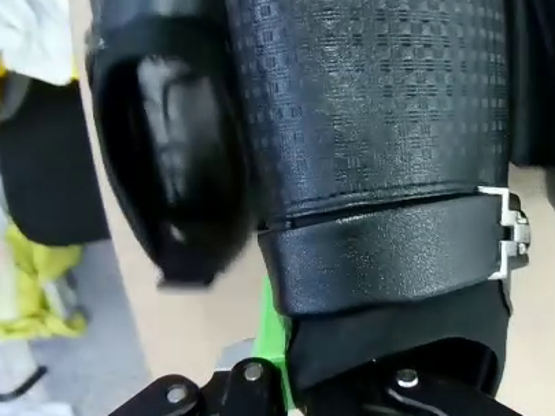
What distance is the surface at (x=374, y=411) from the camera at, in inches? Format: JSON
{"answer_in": 3.9}
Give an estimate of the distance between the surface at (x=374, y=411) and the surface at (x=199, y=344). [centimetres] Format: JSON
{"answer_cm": 32.4}
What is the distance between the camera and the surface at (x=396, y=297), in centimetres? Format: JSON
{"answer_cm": 10.1}
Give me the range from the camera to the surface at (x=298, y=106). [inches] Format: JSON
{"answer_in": 4.1}
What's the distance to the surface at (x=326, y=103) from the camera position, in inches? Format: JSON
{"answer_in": 4.0}
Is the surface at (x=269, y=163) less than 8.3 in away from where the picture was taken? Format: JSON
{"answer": true}
